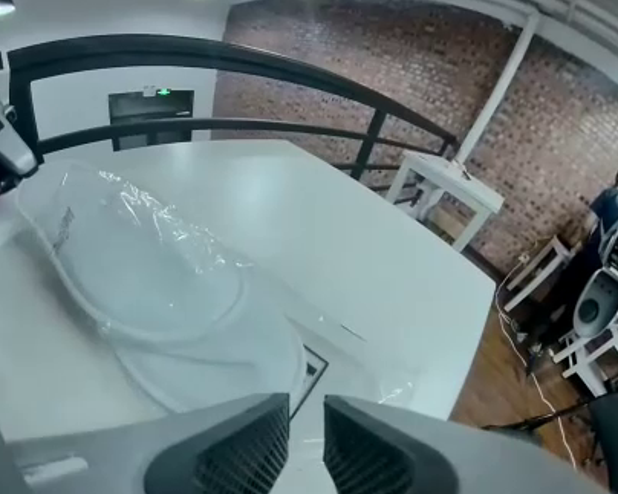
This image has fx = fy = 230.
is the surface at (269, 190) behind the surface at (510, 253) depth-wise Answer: No.
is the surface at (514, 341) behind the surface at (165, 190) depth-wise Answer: Yes.
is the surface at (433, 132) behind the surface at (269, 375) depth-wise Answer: Yes.
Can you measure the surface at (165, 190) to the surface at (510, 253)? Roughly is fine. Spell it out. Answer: Two hundred eighty-two centimetres.
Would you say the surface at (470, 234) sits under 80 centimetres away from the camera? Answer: No.
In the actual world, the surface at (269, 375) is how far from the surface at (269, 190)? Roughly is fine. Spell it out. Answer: Twenty-nine centimetres.
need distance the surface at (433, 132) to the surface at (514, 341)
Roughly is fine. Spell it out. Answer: One hundred eighty-five centimetres.
